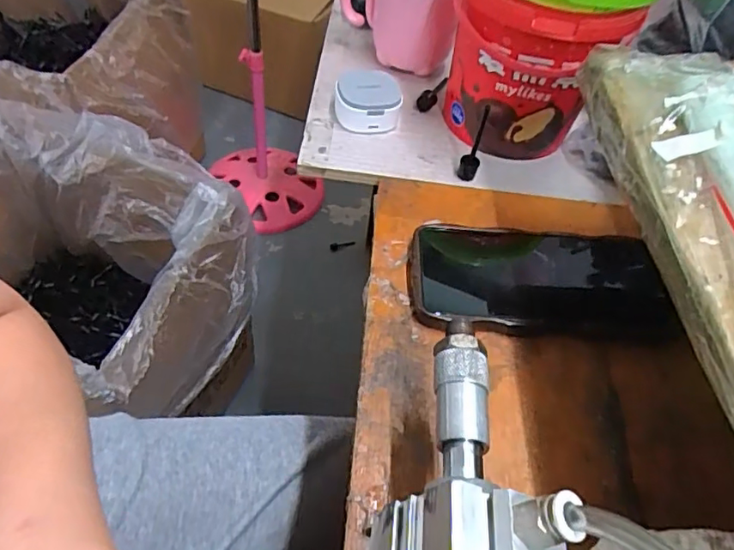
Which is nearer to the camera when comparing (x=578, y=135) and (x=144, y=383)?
(x=578, y=135)

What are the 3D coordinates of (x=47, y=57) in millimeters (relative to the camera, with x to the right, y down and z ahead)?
(-636, -432, 1088)

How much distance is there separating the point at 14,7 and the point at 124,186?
0.739 meters

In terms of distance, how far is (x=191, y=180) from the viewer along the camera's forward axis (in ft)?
2.450

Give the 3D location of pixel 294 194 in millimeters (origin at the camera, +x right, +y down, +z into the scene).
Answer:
(-183, -200, 1380)

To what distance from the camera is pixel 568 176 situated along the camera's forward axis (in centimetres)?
45.8

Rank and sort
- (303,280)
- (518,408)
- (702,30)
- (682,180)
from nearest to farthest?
1. (682,180)
2. (518,408)
3. (702,30)
4. (303,280)

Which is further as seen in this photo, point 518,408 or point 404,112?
point 404,112

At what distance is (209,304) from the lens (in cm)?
67.4

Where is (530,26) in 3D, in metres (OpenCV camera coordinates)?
(0.106, -0.162, 0.363)

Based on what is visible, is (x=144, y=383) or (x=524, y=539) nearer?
(x=524, y=539)

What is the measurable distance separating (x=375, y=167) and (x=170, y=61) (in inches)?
36.11

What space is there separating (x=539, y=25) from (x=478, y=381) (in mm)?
248

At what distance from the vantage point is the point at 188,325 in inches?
25.09

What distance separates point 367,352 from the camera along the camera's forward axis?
331 mm

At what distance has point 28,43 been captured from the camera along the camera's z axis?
1.103 metres

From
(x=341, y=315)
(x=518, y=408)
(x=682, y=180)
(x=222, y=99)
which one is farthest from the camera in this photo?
(x=222, y=99)

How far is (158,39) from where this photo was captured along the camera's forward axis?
1.129m

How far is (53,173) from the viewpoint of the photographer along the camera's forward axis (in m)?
0.768

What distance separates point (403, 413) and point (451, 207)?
16.5 cm

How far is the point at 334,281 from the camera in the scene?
133.5 centimetres

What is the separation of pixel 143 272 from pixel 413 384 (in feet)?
2.228

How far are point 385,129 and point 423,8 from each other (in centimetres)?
11.3
